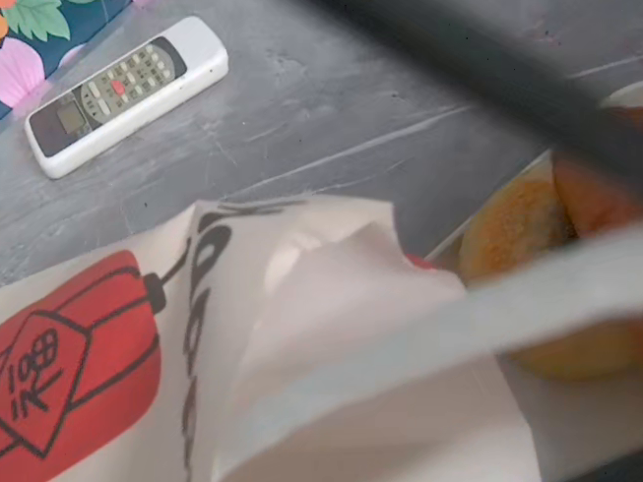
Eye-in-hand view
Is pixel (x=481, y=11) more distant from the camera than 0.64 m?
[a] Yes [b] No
b
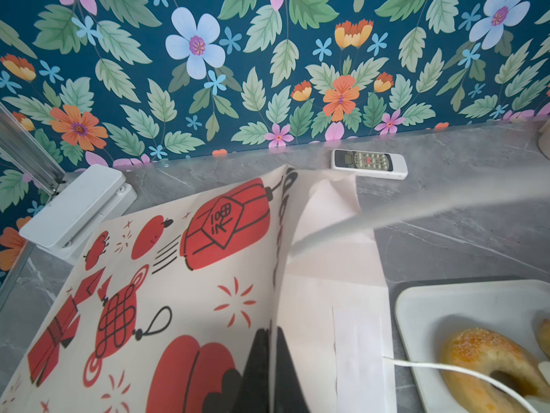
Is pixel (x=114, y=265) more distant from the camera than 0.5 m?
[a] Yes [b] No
b
